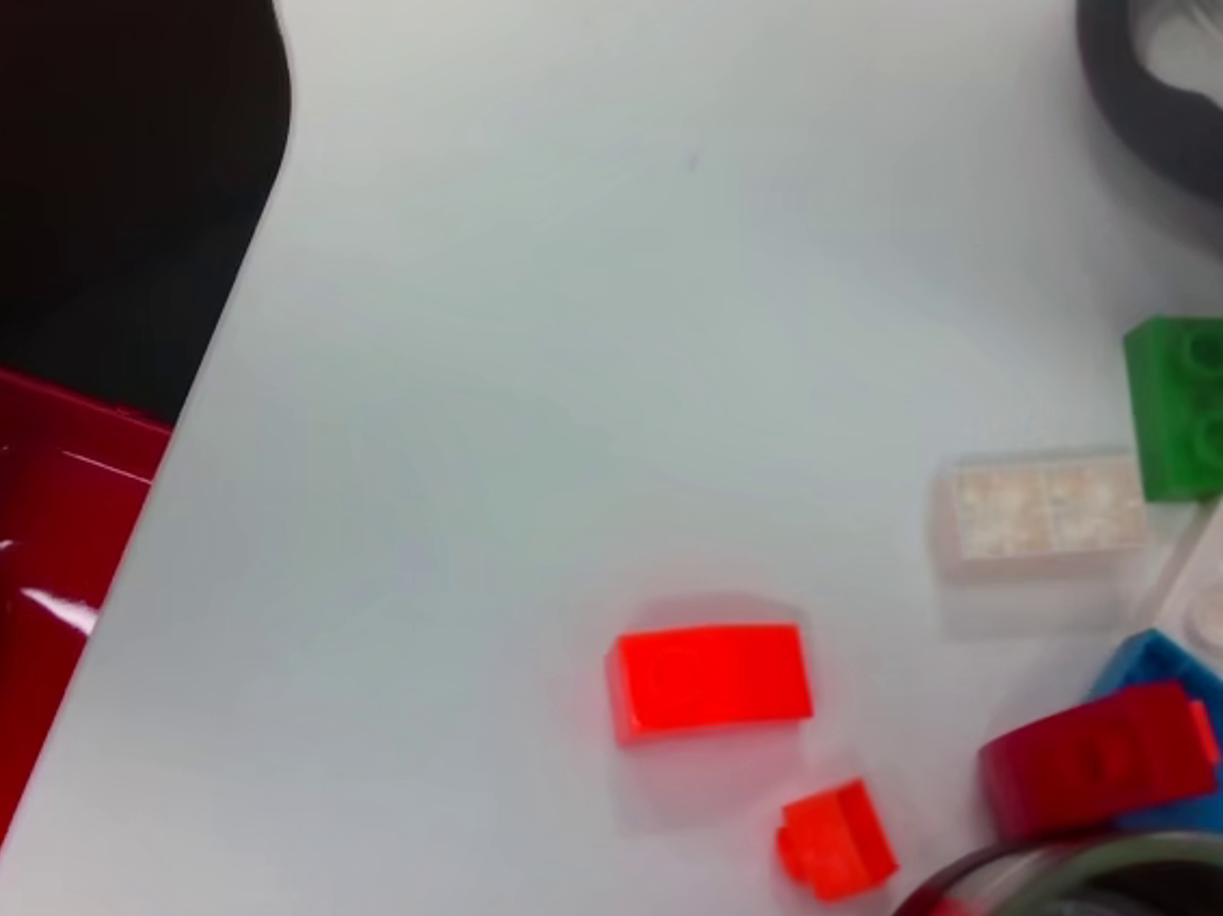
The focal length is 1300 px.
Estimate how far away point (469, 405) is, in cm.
22.7
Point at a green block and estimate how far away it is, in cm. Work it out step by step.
Position in the image: (1172, 351)
Edges: (1174, 318), (1174, 500)
Apparent span = 500 - 318 = 182 px
Actual span ≈ 3.2 cm
Distance = focal length × actual span / apparent span = 1300 × 3.2 / 182 = 22.9 cm
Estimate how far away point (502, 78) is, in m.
0.24
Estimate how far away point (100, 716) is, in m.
0.21
